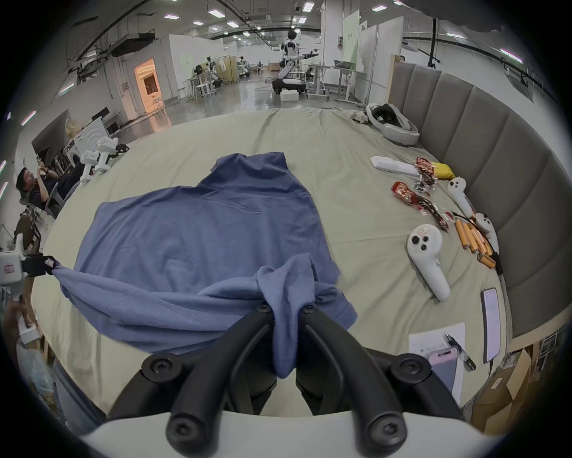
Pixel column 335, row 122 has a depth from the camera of 22 inches.
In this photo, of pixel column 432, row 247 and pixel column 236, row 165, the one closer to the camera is pixel column 432, row 247.
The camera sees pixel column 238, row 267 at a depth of 9 inches.
